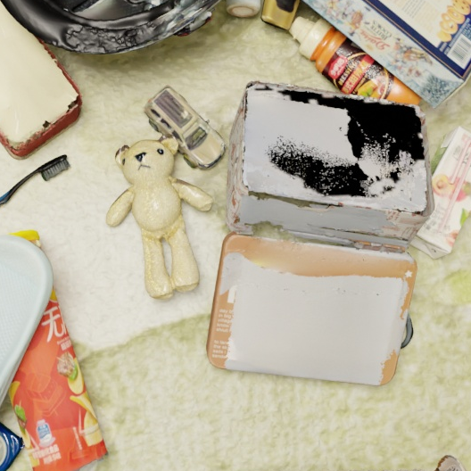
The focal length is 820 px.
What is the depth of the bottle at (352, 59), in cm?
81.5
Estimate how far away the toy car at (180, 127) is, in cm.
80.1
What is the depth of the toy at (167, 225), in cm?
76.9
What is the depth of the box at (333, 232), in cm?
75.2
